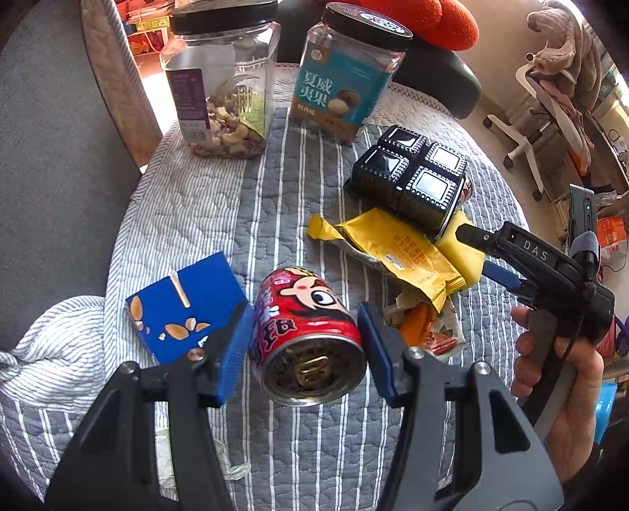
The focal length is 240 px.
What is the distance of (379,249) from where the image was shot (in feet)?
0.712

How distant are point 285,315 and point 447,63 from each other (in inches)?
20.76

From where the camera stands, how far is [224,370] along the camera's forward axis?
0.070 m

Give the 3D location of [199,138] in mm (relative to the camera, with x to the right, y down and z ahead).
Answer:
(-107, -112, 215)

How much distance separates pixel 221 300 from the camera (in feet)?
0.561

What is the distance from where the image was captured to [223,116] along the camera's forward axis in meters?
0.198

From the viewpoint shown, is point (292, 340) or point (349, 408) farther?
point (349, 408)

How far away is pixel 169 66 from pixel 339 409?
12.99 inches

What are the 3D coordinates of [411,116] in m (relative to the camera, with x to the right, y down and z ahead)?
(0.177, -0.216, 0.327)

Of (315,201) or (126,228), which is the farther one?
(315,201)

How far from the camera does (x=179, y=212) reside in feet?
0.689

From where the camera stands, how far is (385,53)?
160 mm

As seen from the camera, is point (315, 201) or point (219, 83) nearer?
point (219, 83)

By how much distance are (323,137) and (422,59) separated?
0.298m

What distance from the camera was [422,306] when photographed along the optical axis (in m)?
0.205

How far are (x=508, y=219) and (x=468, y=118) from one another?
106.6 centimetres

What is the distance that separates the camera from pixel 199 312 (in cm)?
16.4
